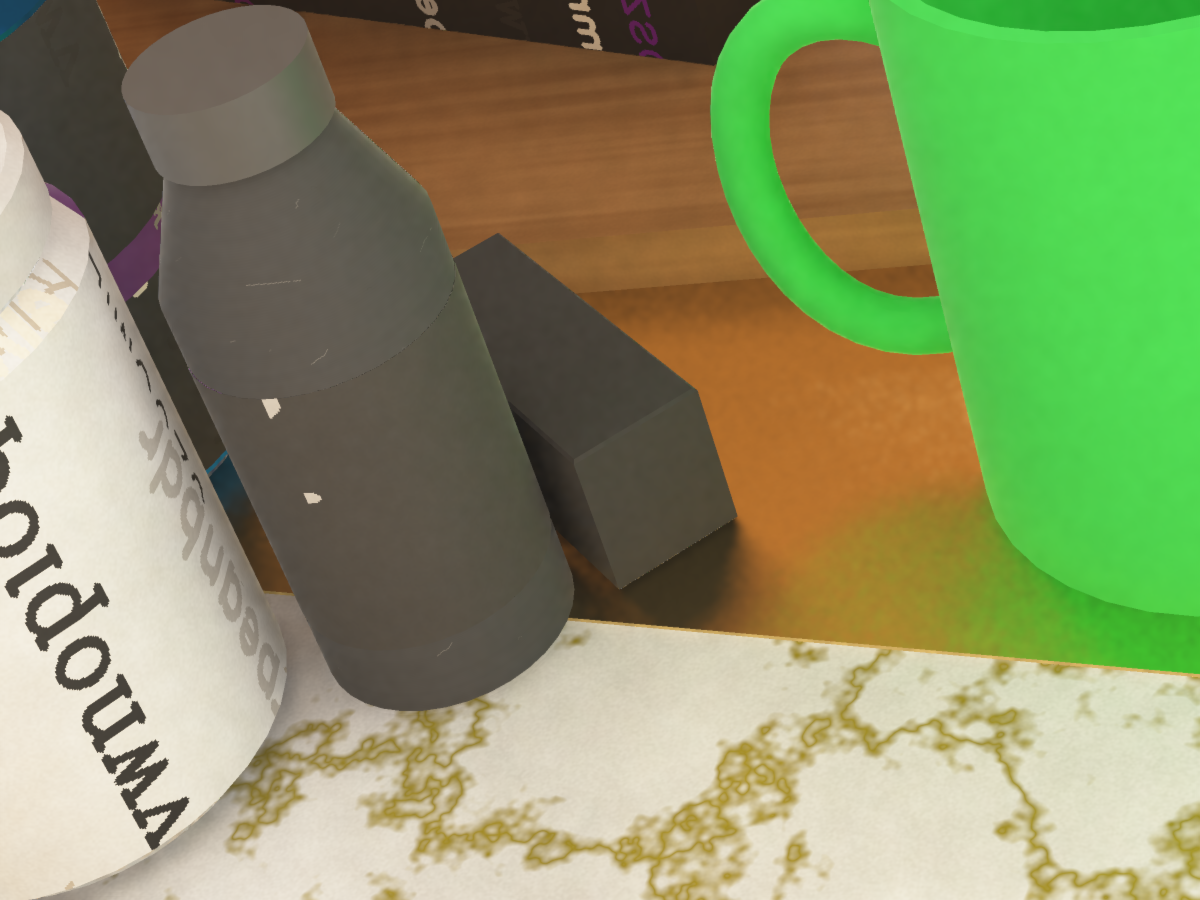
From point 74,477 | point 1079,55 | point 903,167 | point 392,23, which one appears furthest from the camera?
point 392,23

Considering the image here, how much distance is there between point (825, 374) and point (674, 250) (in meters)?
0.048

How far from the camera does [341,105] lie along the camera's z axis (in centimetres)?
60.0

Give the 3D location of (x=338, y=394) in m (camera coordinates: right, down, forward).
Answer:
(-0.041, -0.009, 0.413)

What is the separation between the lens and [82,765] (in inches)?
16.73

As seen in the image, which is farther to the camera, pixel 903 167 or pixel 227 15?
pixel 903 167

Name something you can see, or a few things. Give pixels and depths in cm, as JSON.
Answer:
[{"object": "block", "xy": [596, 418], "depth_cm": 45.5}, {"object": "bottle", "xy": [344, 369], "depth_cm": 41.1}]

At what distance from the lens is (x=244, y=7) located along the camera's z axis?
16.22 inches

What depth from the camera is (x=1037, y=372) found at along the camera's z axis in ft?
1.330

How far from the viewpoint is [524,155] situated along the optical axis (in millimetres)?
562

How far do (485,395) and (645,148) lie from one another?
132 millimetres

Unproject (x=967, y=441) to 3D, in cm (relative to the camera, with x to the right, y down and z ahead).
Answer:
(6.6, -0.2, 47.1)

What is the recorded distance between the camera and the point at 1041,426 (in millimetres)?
413

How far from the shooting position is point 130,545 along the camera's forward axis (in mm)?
417

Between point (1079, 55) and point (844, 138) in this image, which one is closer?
point (1079, 55)

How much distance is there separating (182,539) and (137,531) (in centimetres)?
1.3

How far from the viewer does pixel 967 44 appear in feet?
1.211

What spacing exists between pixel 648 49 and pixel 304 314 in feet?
0.633
